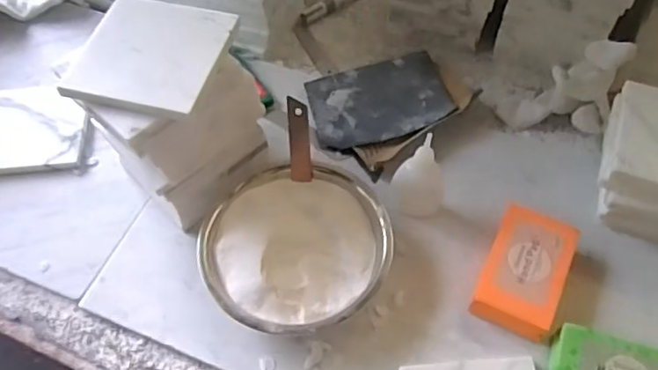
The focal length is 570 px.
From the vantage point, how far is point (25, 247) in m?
0.501

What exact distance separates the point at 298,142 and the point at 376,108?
119 mm

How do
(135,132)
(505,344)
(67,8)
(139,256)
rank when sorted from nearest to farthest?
(135,132) < (505,344) < (139,256) < (67,8)

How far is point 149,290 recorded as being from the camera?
47.7cm

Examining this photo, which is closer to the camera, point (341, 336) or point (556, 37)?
point (341, 336)

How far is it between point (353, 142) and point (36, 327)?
32.1 centimetres

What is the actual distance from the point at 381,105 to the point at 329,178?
0.120 m

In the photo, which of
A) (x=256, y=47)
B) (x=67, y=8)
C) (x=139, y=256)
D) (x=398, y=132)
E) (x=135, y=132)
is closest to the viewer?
(x=135, y=132)

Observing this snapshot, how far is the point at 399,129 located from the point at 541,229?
6.54 inches

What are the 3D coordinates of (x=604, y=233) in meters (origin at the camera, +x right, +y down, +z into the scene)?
(0.239, 0.042, 0.494)

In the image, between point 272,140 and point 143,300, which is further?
point 272,140

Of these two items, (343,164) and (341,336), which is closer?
(341,336)

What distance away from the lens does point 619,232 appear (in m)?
0.493

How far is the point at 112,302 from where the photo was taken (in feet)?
1.552

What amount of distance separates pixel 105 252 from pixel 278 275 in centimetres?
16.7

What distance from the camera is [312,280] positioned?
44.7cm

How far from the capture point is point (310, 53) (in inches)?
25.68

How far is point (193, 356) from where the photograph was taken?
0.448 metres

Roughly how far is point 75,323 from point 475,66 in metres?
0.470

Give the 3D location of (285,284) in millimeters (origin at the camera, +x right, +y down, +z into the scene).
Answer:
(-33, 76, 438)

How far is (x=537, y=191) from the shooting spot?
0.521 metres

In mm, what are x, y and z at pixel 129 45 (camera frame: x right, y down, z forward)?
(-146, -102, 419)

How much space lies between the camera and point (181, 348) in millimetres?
451
